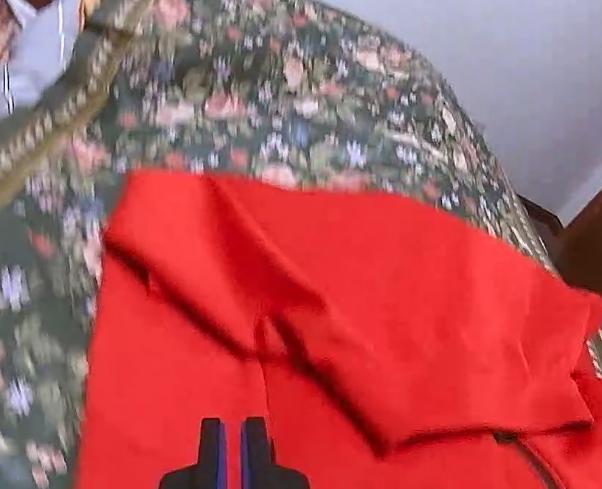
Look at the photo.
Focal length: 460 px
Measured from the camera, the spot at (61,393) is 18.3 centimetres away.
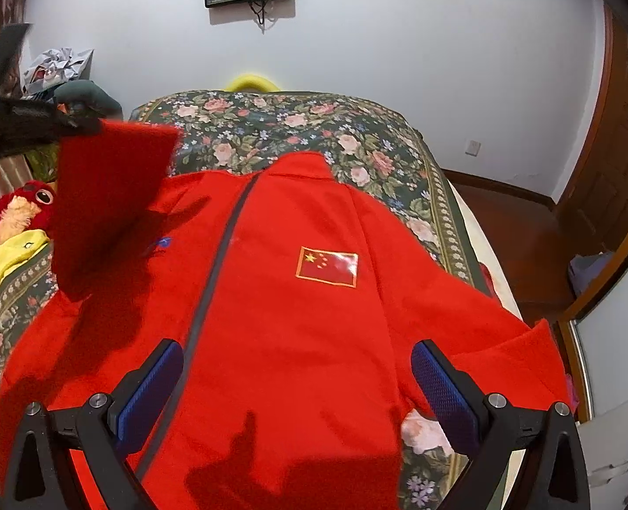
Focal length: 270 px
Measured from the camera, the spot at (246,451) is 15.2 centimetres away.
